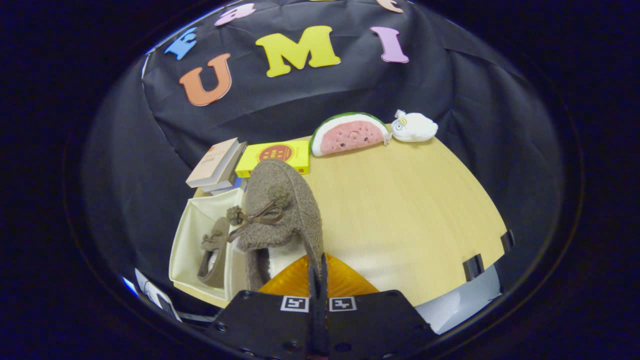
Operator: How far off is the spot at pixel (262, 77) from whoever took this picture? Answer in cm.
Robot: Around 57.5 centimeters
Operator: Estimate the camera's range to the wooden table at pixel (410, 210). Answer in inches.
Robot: Around 15.1 inches
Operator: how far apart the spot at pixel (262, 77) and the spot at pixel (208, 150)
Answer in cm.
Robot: Around 59.2 centimeters
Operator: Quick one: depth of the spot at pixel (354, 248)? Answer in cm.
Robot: Around 32.8 centimeters
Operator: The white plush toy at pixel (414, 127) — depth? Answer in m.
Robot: Around 0.525 meters
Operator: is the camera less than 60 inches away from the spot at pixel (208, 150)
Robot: Yes
